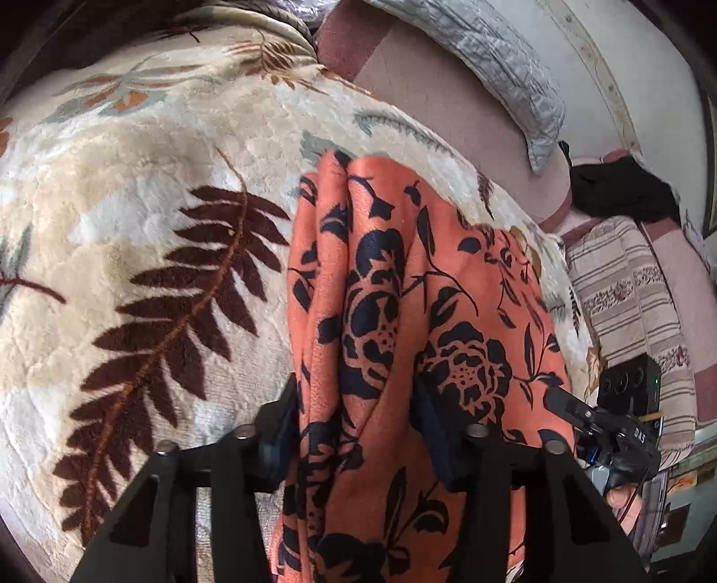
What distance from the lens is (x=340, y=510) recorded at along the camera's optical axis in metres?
0.073

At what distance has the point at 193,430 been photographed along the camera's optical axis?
8.6 centimetres

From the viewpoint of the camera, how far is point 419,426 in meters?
0.094

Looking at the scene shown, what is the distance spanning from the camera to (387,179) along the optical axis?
0.114 m

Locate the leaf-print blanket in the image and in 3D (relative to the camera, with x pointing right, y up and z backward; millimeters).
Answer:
(135,224), at (-99, 37, -88)

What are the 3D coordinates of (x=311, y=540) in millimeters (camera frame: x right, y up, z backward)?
(-16, -82, -71)

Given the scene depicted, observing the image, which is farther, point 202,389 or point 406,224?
point 406,224

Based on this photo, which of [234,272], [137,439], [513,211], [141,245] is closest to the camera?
[137,439]

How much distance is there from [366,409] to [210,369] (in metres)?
0.066

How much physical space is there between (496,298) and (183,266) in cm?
17.3

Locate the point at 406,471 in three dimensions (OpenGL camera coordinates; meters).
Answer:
(0.019, -0.062, -0.090)

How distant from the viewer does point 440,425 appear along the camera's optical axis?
0.259ft

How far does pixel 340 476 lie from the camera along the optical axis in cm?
7.9

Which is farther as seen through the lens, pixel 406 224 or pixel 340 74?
pixel 340 74

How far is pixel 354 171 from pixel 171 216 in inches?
3.51

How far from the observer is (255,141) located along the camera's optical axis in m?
0.163

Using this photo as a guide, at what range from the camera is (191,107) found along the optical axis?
0.129 meters

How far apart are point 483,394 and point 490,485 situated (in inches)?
3.08
